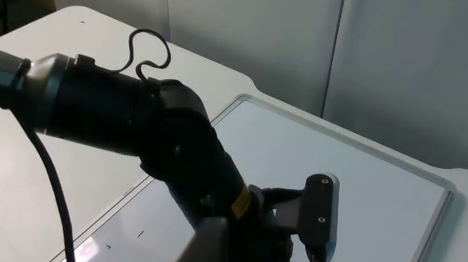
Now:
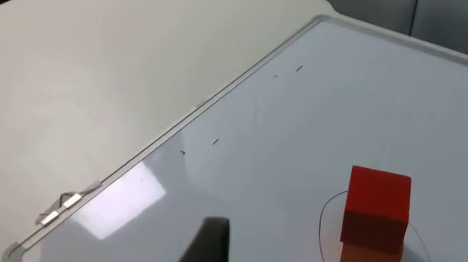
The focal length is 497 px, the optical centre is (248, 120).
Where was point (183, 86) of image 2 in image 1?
[111, 170]
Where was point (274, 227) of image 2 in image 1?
out of view
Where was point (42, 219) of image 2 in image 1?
out of view
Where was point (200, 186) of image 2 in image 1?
out of view
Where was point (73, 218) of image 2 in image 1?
out of view
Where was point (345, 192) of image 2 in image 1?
out of view
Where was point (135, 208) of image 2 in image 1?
out of view
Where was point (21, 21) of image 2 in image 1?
out of view
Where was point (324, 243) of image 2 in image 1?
out of view
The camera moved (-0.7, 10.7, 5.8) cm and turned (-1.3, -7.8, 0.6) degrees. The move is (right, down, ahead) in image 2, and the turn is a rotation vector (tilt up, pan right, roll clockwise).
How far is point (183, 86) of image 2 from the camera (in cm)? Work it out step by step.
Same point in image 1: (111, 170)
Lens distortion: small
Corrected for the turn = (111, 170) rotated by (1.3, 7.8, -0.6) degrees = (182, 158)
Parallax in y = 158 − 86 = 72 px
Pixels from centre = 158 − 120 = 38 px
Depth = (focal length × move down − pixels from centre × move ahead) ÷ parallax = (497 × 10.7 − 38 × 5.8) ÷ 72 = (5317.9 − 220.4) ÷ 72 = 5097.5 ÷ 72 = 70.8 cm
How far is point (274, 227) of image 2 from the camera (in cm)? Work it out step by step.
Same point in image 1: out of view, so can't triangulate
Depth ≈ 50.9 cm
